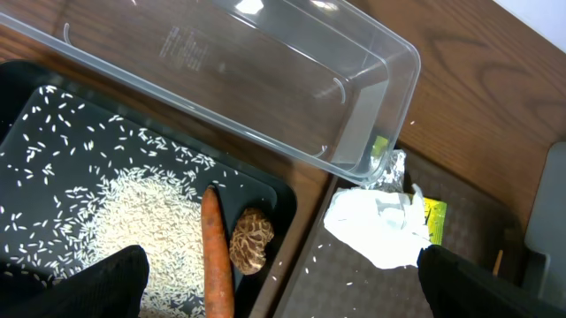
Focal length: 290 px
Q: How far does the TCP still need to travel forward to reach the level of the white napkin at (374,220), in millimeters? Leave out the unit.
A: 179
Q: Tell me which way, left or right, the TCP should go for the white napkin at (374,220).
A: right
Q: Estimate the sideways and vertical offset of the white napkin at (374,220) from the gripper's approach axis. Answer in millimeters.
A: 97 to the right and 123 down
